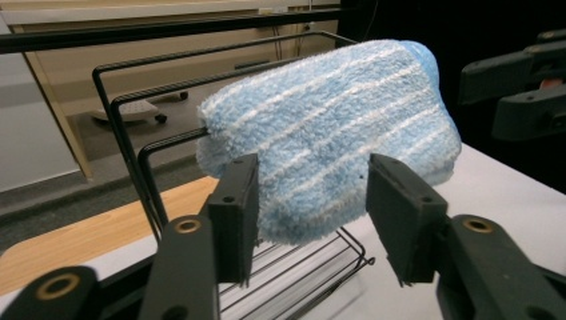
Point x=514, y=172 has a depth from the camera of 556 millimetres.
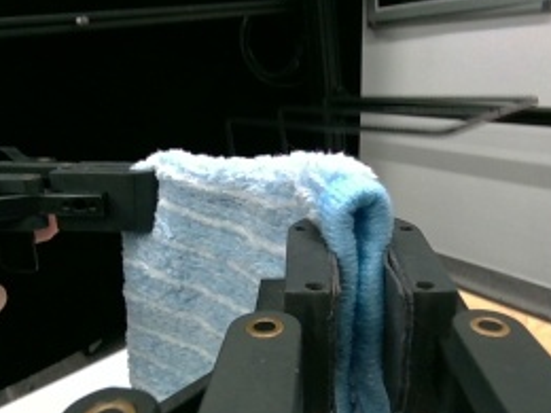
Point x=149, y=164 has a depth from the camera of 187 millimetres.
